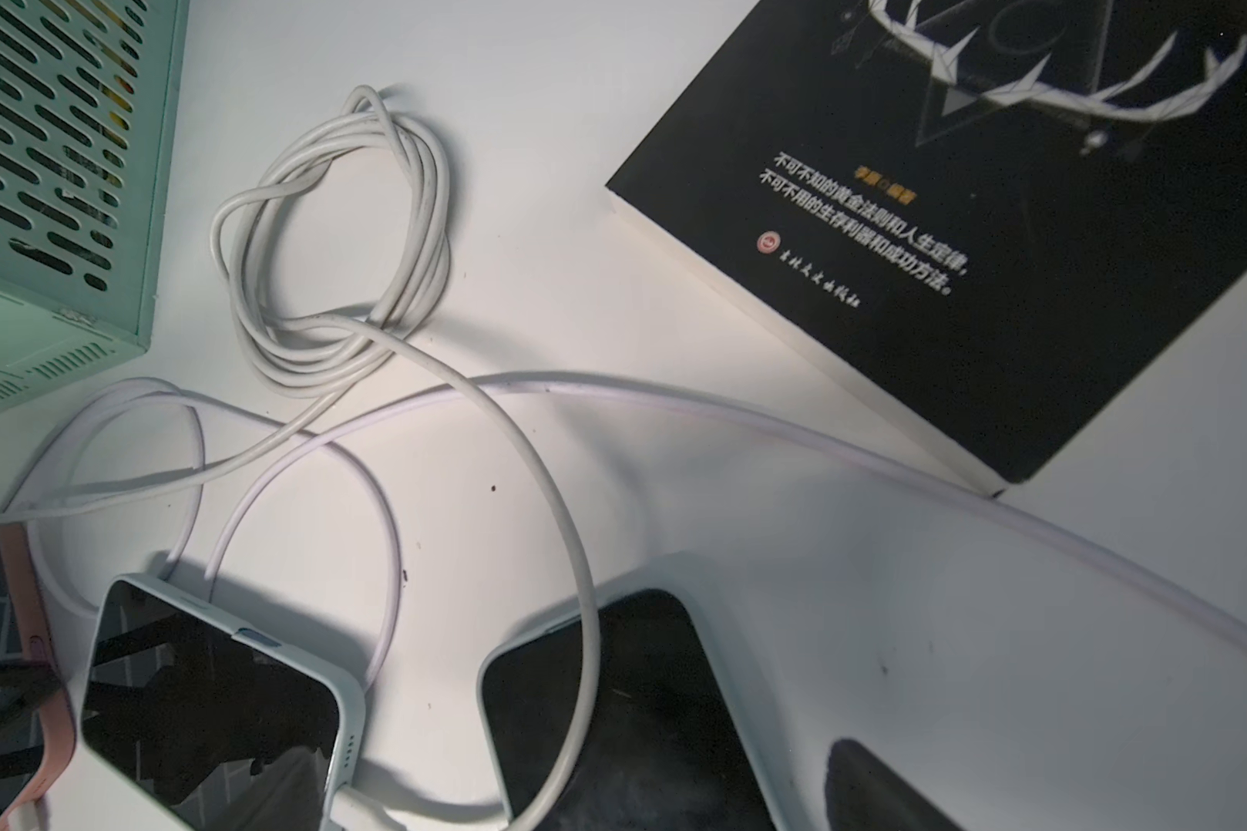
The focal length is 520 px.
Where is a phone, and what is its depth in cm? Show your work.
Position in the image: (204, 697)
Edges: (177, 815), (269, 636)
Apparent size = √((269 - 177)² + (815 - 636)²) = 201 px
True size ≈ 7.3 cm
Depth = focal length · true size / apparent size = 520 · 7.3 / 201 = 18.9 cm
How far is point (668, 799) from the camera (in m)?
0.14
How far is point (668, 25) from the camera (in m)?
0.20
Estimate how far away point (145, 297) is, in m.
0.29
